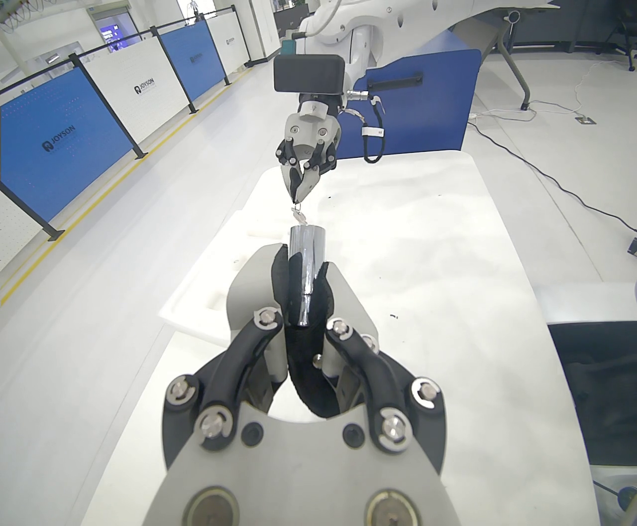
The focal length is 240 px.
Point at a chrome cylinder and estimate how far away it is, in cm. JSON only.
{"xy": [306, 251], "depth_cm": 12.5}
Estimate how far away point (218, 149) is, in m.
2.584
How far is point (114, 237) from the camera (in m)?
1.909
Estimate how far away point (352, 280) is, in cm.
43.4
